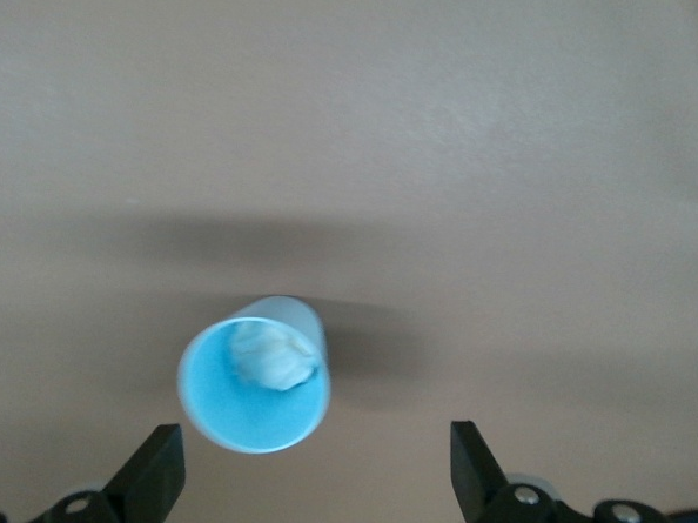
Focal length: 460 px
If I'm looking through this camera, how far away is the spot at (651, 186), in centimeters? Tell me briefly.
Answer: The depth of the spot at (651, 186) is 28.7 cm.
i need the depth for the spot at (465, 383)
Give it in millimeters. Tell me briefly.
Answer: Looking through the camera, the spot at (465, 383) is about 317 mm away.
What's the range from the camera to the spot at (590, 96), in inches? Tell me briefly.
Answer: Seen from the camera, the spot at (590, 96) lies at a depth of 10.9 in.
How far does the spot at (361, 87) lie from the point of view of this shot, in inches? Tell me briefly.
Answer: The z-distance from the camera to the spot at (361, 87) is 11.1 in.
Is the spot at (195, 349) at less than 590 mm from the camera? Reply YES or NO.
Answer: YES
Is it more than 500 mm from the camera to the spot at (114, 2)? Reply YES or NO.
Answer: NO
